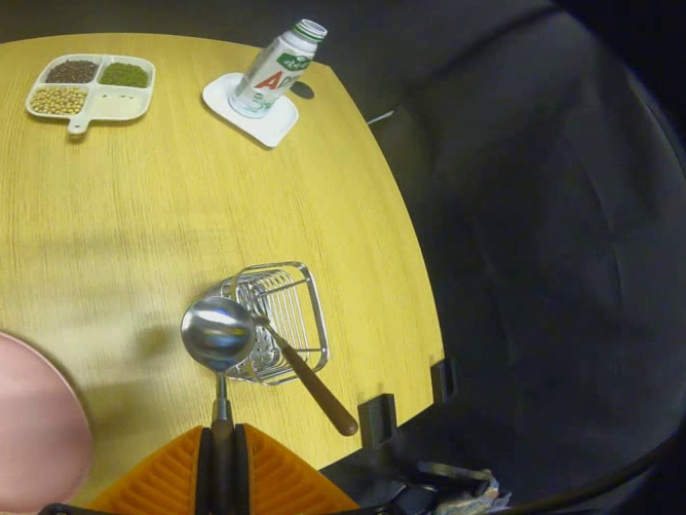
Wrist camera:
How far away does the bottle at [275, 69] sit from the point where this was shot? Answer: about 35.4 cm
Estimate depth: the yellow wooden tabletop at [137, 215]. Answer: about 29.5 cm
I need to know which is nearer the camera, point [184, 393] or the white coaster at [271, 129]. Answer: point [184, 393]
If you measured from the camera, would point [283, 405] or point [412, 101] be closer? Answer: point [283, 405]
By how much does the camera's distance to point [359, 488] exceed its distance to point [290, 164]? Answer: about 46.9 cm
Say the depth of point [314, 222]. Answer: about 45.2 cm
